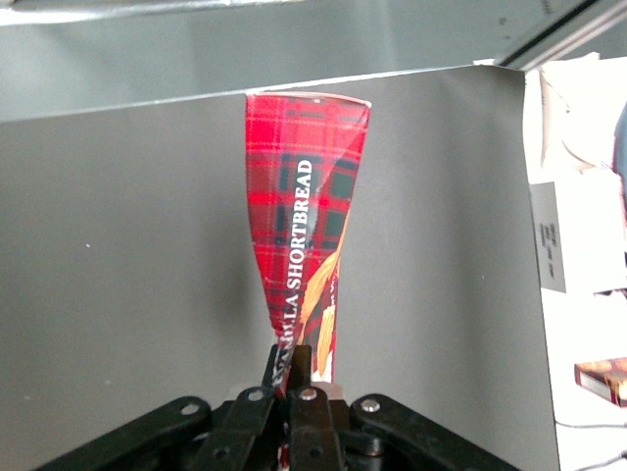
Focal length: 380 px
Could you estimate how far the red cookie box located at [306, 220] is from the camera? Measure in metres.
0.129 m
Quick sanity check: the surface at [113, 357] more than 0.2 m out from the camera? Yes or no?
Yes
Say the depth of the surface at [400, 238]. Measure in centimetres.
58.4 cm
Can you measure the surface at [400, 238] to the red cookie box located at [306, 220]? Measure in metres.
0.474 m
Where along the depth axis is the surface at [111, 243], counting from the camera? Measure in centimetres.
55.1 cm
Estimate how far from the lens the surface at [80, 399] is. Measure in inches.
21.8 in
